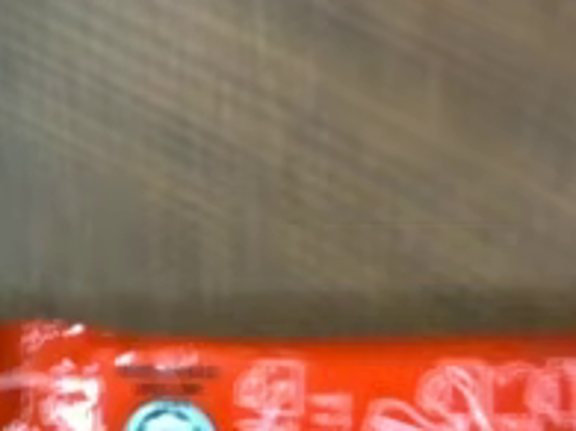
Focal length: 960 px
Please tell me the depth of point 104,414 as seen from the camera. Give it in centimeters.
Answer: 8.0cm
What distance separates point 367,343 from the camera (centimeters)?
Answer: 8.3cm
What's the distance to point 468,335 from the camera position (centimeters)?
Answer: 9.0cm
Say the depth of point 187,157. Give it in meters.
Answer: 0.090m
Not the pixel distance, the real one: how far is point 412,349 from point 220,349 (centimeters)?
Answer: 1.6cm
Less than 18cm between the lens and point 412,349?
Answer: yep
